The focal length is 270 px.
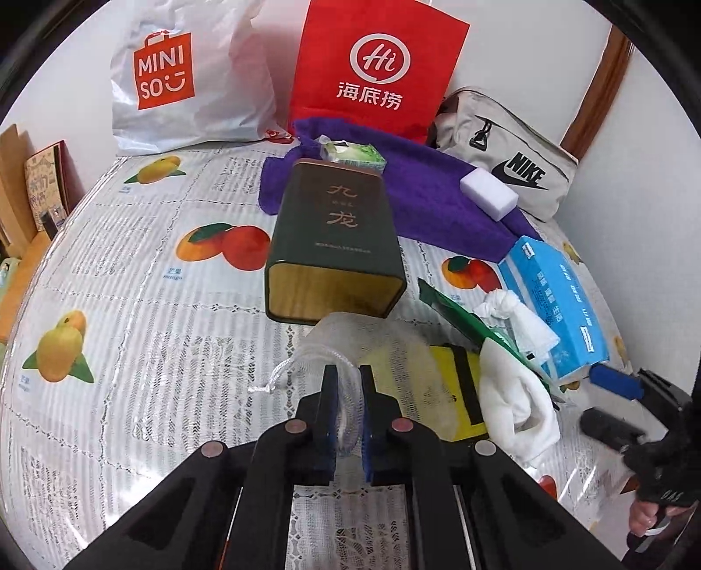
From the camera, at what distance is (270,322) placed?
180 millimetres

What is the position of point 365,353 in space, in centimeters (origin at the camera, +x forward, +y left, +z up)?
(15.9, -1.2, -2.9)

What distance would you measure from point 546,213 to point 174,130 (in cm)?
67.9

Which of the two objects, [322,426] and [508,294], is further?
[508,294]

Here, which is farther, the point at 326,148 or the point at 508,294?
the point at 326,148

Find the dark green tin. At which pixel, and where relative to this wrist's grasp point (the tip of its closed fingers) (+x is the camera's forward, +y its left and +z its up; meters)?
(337,245), offset (0.016, 0.004, 0.067)

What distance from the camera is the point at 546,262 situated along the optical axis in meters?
0.223

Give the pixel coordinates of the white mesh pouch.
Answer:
(373,350)

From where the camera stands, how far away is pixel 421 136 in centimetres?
36.8

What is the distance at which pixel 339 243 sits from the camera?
0.485 ft

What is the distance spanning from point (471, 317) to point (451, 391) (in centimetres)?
5.0

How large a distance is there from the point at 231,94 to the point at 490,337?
1.209 ft

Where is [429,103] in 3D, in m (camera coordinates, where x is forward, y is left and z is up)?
(0.315, -0.128, 0.310)

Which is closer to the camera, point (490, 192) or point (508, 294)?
point (508, 294)

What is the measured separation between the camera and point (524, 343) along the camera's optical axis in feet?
0.671

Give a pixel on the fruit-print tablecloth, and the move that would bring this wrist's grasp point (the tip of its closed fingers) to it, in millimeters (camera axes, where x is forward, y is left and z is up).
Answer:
(131,307), offset (24, 161, 33)

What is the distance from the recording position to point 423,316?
0.216 metres

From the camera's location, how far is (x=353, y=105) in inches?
12.80

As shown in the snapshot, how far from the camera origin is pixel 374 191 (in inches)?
7.43

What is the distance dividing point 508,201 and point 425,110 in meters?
0.190
